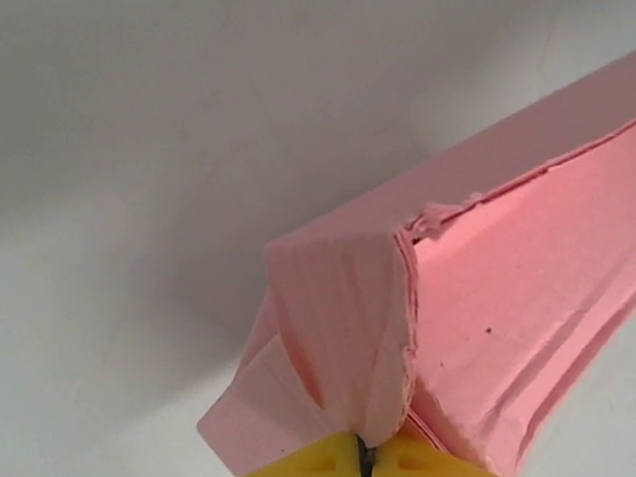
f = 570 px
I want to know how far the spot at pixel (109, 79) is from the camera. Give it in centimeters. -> About 22.1 cm.
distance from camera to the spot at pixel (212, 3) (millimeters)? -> About 236 mm.
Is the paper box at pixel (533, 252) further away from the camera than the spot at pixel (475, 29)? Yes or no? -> No.
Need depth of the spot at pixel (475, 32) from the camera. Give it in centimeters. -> About 27.6 cm.
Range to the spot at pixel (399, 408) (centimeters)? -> About 8.0 cm.
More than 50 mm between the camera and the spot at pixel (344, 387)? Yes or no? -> Yes.
